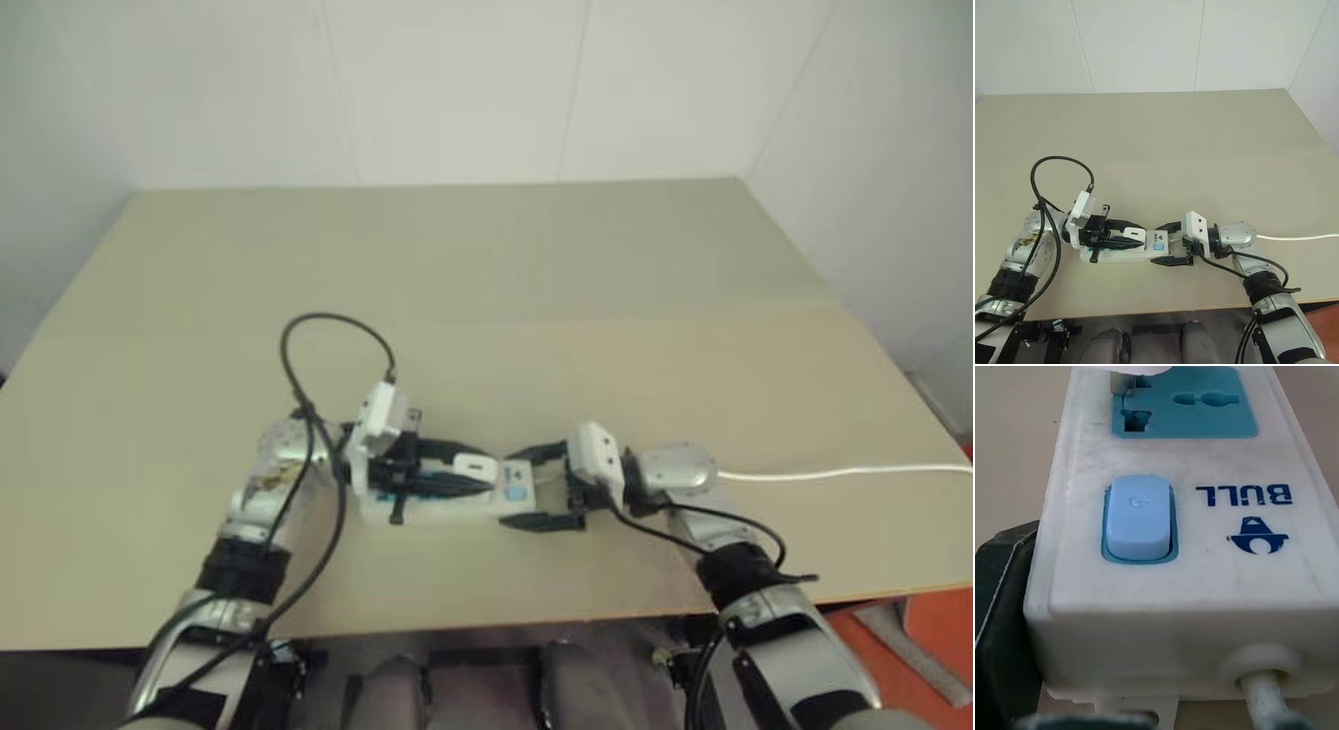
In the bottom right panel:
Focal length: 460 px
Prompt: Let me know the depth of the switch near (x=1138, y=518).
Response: About 74 millimetres.

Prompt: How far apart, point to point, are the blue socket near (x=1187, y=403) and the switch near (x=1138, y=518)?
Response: About 45 millimetres.

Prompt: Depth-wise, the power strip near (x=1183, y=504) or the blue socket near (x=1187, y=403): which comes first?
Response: The power strip.

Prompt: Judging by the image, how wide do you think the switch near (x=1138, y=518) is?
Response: About 11 millimetres.

